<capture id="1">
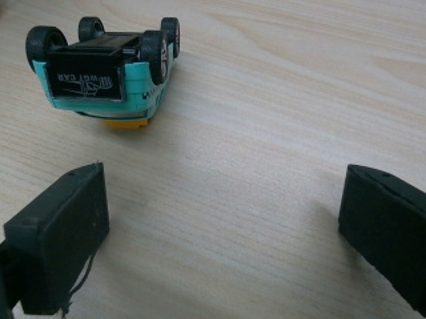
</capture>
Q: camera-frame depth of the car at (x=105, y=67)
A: 79 mm
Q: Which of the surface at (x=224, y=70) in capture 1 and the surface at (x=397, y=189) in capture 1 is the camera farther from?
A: the surface at (x=224, y=70) in capture 1
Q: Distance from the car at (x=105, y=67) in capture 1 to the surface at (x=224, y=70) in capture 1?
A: 71 mm
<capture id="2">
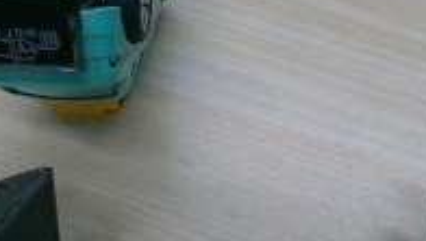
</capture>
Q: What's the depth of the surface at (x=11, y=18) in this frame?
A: 82 mm
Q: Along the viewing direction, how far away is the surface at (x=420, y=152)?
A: 117 mm
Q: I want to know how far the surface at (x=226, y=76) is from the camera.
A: 130 mm
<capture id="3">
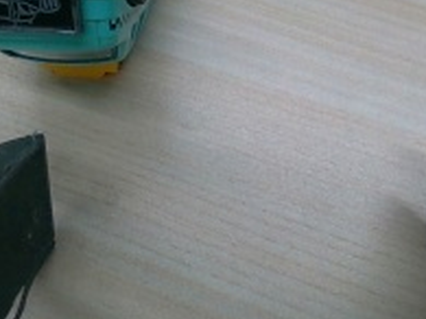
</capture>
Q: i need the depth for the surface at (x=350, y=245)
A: 103 mm
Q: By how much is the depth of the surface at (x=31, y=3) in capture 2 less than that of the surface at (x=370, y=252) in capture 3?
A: 21 mm
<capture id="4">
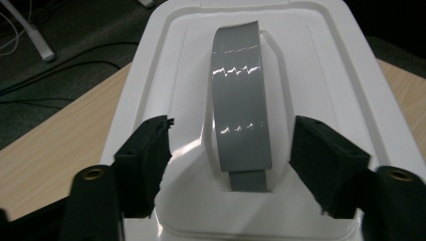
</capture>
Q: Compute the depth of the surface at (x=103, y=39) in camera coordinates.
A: 1442 mm
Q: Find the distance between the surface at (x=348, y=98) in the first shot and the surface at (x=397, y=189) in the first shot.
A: 71 mm
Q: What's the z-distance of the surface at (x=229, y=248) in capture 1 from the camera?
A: 98 mm
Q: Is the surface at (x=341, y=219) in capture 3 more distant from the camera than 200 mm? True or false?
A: false
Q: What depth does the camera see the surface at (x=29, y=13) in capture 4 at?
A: 1537 mm
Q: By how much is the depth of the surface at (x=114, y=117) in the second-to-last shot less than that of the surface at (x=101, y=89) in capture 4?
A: 218 mm
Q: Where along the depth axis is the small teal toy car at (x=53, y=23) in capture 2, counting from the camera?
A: 82 mm
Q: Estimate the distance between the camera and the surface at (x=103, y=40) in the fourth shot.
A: 1439 mm
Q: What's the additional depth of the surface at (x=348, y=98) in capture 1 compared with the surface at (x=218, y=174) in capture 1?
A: 21 mm
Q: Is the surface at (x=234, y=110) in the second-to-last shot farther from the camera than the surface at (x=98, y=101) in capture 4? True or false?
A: false
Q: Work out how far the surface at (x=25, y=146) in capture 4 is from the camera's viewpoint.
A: 291 mm
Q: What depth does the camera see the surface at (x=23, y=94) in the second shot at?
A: 105 mm
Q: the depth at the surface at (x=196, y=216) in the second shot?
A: 107 mm
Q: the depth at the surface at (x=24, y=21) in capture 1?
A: 152 mm
